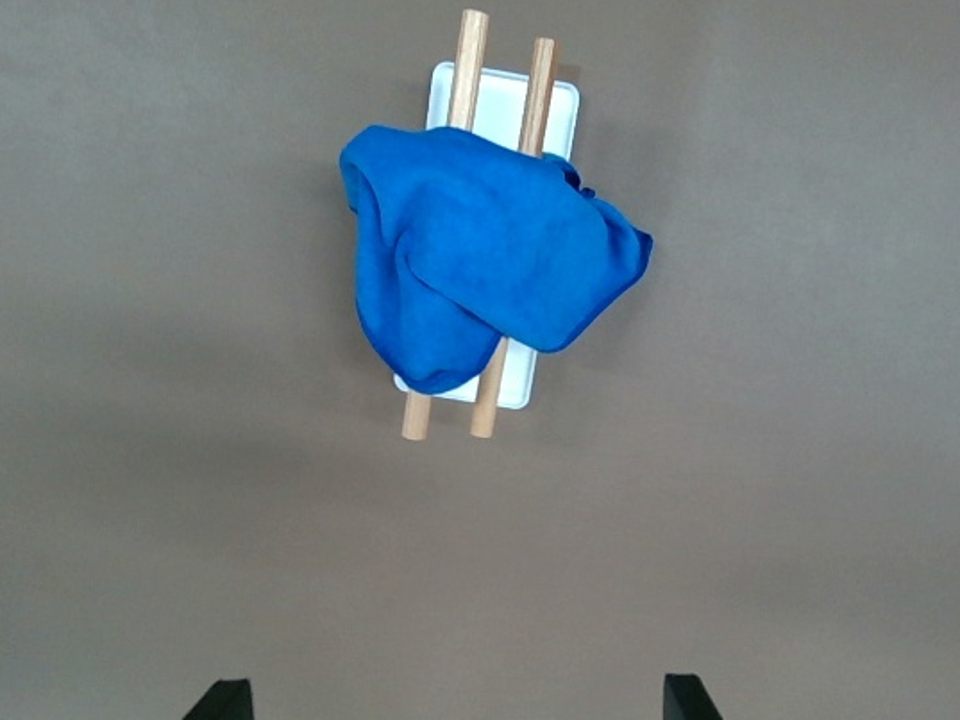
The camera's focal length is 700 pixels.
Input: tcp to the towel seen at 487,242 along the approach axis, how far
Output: Roughly 235 mm.
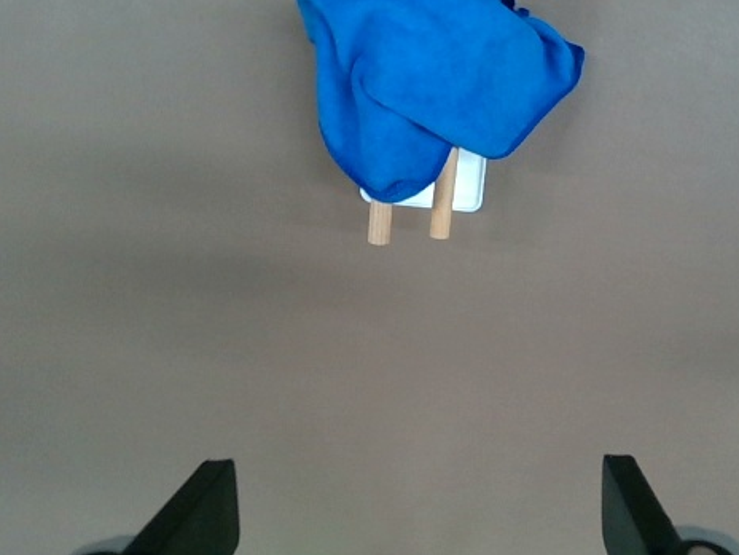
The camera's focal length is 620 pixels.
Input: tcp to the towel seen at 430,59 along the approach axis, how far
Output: Roughly 230 mm.
